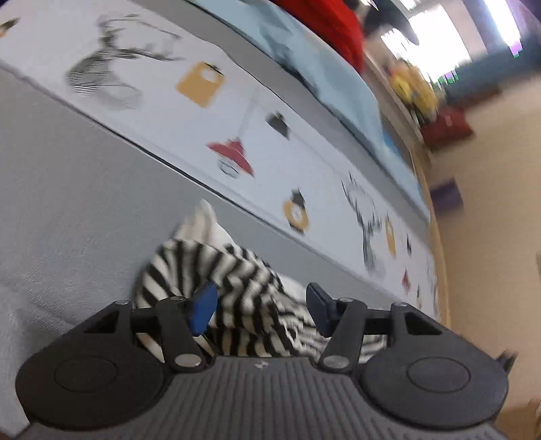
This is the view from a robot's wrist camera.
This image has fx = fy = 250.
Input: How much more distant than the spot at (258, 136) is the spot at (391, 168)? Answer in cm. Answer in a sentence.
Output: The spot at (391, 168) is farther from the camera than the spot at (258, 136) by 45.1 cm.
Input: How much more distant than the spot at (181, 255) is the spot at (187, 99)? Answer in cm. Answer in a sentence.
Output: The spot at (187, 99) is farther from the camera than the spot at (181, 255) by 9.5 cm.
Input: How much more distant than the spot at (109, 200) is the spot at (216, 133)? Answer in cm. Answer in a sentence.
Output: The spot at (216, 133) is farther from the camera than the spot at (109, 200) by 13.1 cm.
Input: is the camera less than 57 cm away from the spot at (195, 79)
Answer yes or no.
Output: Yes.
Input: how far is it the spot at (181, 255) to the spot at (187, 99)
Answer in cm. Answer in a sentence.
Output: The estimated distance from the spot at (187, 99) to the spot at (181, 255) is 24.3 cm.
Input: Estimate, in the real 3D scene, the distance from the spot at (216, 133) to the spot at (258, 136). Answer in cm. Answer in a sentence.
Output: The Euclidean distance from the spot at (216, 133) to the spot at (258, 136) measures 9.0 cm.
Input: Straight-line distance, the spot at (391, 168) to the spot at (195, 79)? Answer in cm. Answer in a sentence.
Output: Measured in 3D, the distance from the spot at (391, 168) to the spot at (195, 79) is 79.4 cm.
